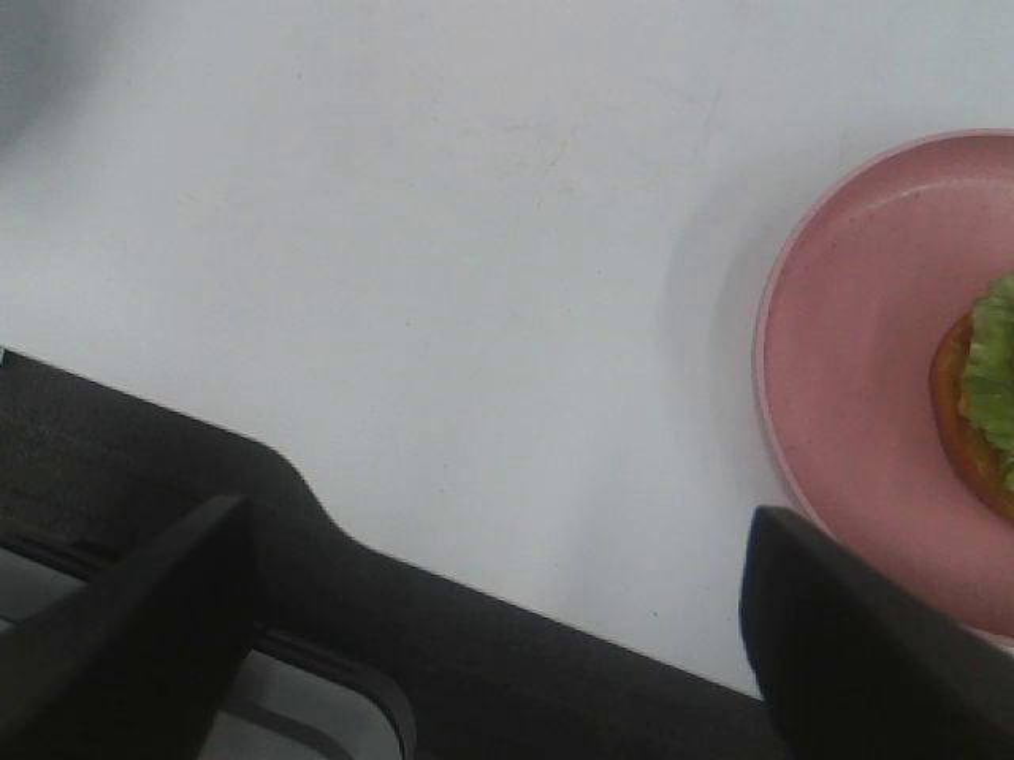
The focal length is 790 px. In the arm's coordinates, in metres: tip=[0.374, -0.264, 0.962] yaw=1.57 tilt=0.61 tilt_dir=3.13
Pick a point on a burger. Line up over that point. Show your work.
Burger: pixel (986, 398)
Spot straight below the gripper: (489, 552)
Error right in the image ≈ 0.175 m
Error up in the image ≈ 0.055 m
Image right, in the arm's axes = (cos(yaw), sin(yaw)) = (cos(1.57), sin(1.57)) = (0.001, 1.000)
Image up, in the arm's axes = (-sin(yaw), cos(yaw)) = (-1.000, 0.001)
Move = error right · image right + error up · image up = 0.175 · (0.001, 1.000) + 0.055 · (-1.000, 0.001) = (-0.055, 0.175) m
Target = tip + move = (0.374, -0.264) + (-0.055, 0.175) = (0.319, -0.089) m
Distance to move = √((-0.055)² + 0.175²) = 0.183 m
Lined up already (within 0.02 m)? 0.183 ≥ 0.02, so no
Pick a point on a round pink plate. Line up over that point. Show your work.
Round pink plate: pixel (856, 364)
Spot straight below the gripper: (489, 552)
Error right in the image ≈ 0.146 m
Error up in the image ≈ 0.074 m
Image right, in the arm's axes = (cos(yaw), sin(yaw)) = (cos(1.57), sin(1.57)) = (0.001, 1.000)
Image up, in the arm's axes = (-sin(yaw), cos(yaw)) = (-1.000, 0.001)
Move = error right · image right + error up · image up = 0.146 · (0.001, 1.000) + 0.074 · (-1.000, 0.001) = (-0.074, 0.146) m
Target = tip + move = (0.374, -0.264) + (-0.074, 0.146) = (0.300, -0.118) m
Distance to move = √((-0.074)² + 0.146²) = 0.164 m
Lined up already (within 0.02 m)? 0.164 ≥ 0.02, so no
